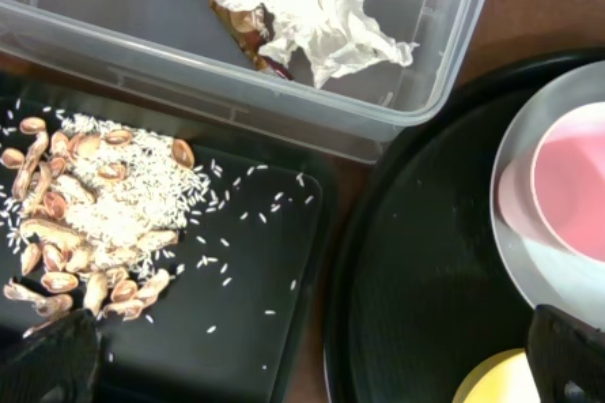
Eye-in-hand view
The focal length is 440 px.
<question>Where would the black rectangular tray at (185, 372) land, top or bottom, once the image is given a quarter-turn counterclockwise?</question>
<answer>Bottom</answer>
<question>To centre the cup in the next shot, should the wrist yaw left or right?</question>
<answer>Right</answer>
